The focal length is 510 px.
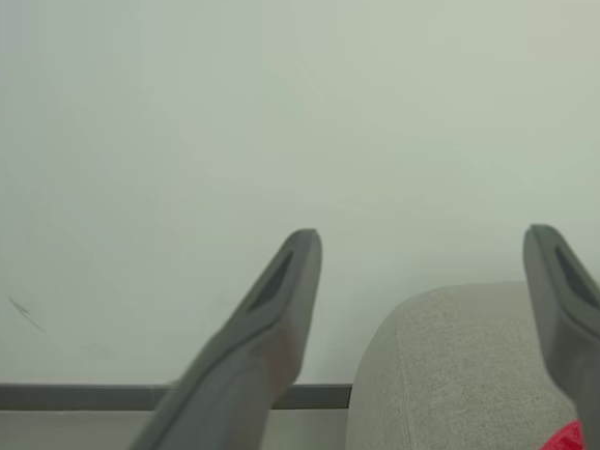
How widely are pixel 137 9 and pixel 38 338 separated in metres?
0.497

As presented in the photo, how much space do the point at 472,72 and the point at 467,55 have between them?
0.066 feet

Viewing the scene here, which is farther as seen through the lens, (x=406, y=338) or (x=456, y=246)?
(x=456, y=246)

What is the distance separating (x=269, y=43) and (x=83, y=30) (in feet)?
0.677

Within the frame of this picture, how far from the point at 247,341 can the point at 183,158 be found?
2.009ft

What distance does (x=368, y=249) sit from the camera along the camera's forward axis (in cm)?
70.6

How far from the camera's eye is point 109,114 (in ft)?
2.160

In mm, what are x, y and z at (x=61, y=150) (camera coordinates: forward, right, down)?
(684, -287, -91)

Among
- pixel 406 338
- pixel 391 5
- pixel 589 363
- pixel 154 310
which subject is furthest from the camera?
pixel 154 310

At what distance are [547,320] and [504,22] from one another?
22.15 inches

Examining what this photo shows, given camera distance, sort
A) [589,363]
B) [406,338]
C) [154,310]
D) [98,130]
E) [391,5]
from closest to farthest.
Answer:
[589,363] < [406,338] < [391,5] < [98,130] < [154,310]

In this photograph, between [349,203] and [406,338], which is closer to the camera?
[406,338]

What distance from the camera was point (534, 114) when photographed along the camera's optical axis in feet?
1.955

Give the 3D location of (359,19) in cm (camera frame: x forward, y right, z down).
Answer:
(57.6, 6.6, -23.2)

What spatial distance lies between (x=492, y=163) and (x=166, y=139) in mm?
408

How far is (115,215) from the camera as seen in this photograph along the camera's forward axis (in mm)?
716

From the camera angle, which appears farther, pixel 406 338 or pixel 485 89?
pixel 485 89

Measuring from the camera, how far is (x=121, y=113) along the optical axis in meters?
0.656

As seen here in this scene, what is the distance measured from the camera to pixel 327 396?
32.25 inches

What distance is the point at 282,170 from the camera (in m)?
0.667

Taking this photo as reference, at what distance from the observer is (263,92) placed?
0.626 m

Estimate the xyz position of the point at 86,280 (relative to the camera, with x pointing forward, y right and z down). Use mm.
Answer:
(765, -289, 76)

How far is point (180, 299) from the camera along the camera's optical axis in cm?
76.8
